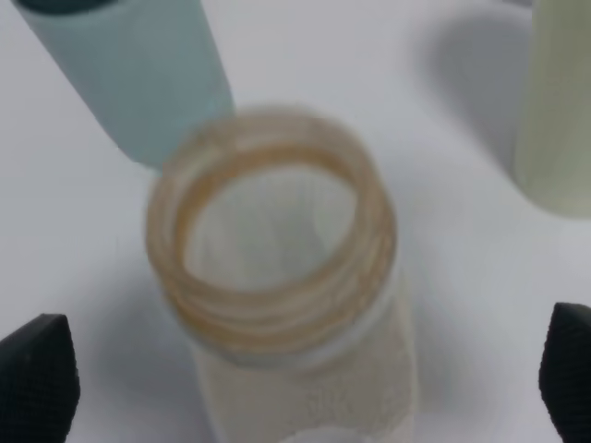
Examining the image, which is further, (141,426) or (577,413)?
(141,426)

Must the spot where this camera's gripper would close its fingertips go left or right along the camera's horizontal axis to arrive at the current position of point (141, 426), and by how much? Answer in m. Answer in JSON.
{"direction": "left", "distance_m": 0.052}

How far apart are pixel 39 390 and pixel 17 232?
15.2cm

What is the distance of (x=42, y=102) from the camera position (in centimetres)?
28.5

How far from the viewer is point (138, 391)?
0.183m

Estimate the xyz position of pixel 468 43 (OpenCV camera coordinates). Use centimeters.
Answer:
(8.1, -8.4, 26.1)

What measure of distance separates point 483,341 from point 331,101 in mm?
122

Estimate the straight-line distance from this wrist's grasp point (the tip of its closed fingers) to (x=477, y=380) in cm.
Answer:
7.1

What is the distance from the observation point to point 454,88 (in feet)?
0.798

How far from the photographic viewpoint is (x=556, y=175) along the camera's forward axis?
189mm

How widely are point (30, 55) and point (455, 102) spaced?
0.231m

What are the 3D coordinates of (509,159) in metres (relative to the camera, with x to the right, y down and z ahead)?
(0.083, -0.025, 0.215)

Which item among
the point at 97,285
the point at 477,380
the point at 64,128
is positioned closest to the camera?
the point at 477,380

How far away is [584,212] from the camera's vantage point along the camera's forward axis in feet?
0.632

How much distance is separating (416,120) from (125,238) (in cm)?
12.9

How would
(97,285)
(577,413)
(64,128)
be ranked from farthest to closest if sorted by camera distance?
(64,128) → (97,285) → (577,413)

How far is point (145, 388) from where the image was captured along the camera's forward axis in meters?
0.183

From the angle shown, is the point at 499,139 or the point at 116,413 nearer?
the point at 116,413

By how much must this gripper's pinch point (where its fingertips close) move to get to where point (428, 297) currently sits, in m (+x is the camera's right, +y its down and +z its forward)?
(0.040, -0.007, 0.066)

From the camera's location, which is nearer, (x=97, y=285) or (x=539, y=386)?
(x=539, y=386)

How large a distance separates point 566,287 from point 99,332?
15.9 cm

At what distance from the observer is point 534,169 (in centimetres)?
19.5

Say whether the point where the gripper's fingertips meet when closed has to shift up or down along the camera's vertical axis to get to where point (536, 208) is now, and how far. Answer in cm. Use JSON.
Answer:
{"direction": "up", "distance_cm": 3.7}

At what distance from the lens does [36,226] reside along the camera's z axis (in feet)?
0.766

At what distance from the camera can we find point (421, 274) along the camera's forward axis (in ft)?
0.624

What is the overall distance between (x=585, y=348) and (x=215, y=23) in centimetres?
24.6

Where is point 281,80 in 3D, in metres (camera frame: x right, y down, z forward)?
(-0.006, -0.067, 0.258)
